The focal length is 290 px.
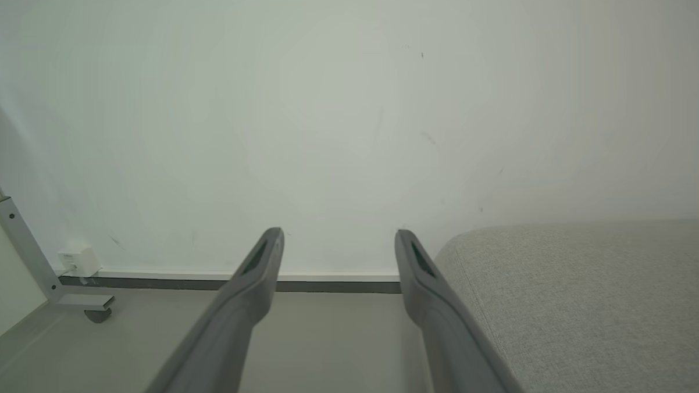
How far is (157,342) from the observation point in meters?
0.669

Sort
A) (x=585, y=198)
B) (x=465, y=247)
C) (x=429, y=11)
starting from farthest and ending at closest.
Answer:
(x=585, y=198)
(x=429, y=11)
(x=465, y=247)

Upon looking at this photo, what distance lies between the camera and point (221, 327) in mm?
67

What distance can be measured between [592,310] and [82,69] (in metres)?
1.012

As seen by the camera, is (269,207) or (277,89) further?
(269,207)

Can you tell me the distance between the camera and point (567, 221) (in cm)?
66.2

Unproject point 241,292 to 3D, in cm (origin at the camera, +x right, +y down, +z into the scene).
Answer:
(-3.0, 2.7, 7.7)

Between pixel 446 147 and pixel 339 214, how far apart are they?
0.955ft

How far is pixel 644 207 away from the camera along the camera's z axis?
631 mm

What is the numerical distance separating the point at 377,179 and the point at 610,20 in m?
0.518

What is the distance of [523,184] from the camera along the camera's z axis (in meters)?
0.641

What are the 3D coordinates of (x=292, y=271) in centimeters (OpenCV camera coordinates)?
(-16.4, 21.6, 79.4)

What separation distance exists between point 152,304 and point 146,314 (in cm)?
4.2

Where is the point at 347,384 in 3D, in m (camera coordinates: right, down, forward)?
(-0.005, 0.390, 0.553)

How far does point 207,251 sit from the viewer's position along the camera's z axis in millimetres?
791

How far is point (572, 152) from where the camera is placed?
23.78 inches

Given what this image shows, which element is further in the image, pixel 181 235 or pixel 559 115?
pixel 181 235

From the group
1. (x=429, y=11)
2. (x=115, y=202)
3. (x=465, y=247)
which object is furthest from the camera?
(x=115, y=202)

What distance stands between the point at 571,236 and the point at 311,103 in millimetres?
516

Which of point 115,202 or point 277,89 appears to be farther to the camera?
point 115,202

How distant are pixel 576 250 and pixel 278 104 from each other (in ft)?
1.907

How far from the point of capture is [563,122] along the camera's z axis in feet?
1.919

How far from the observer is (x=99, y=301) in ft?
2.317
